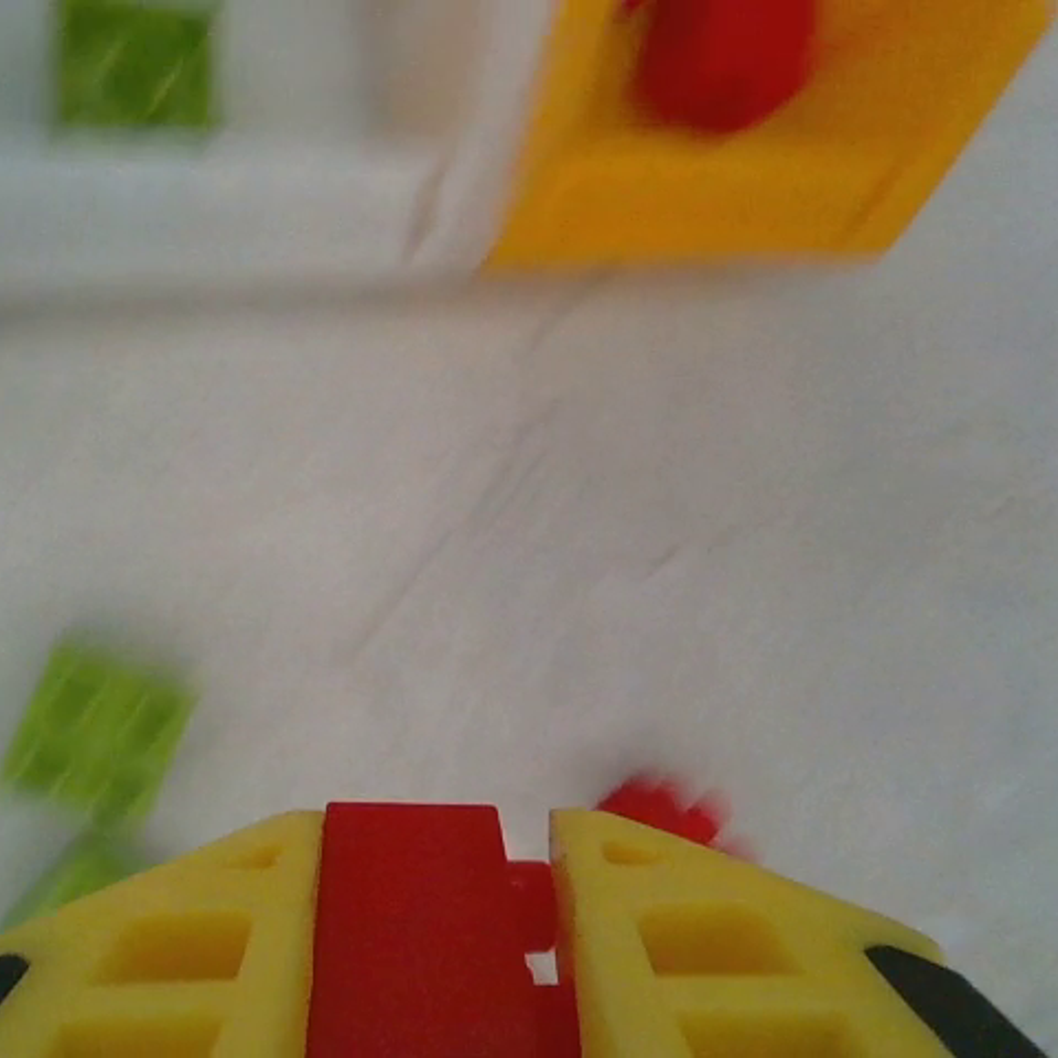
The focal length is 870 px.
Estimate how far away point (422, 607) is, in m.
0.222
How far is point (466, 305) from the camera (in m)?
0.223
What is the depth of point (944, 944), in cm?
29.1
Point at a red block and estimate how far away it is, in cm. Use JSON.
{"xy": [417, 937], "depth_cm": 7.7}
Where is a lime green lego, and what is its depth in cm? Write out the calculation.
Location: (133, 60)
Endpoints: (58, 65), (210, 65)
Apparent span = 210 − 58 = 152 px
Real span ≈ 2.9 cm
Depth = focal length × real span ÷ apparent span = 870 × 2.9 ÷ 152 = 16.6 cm
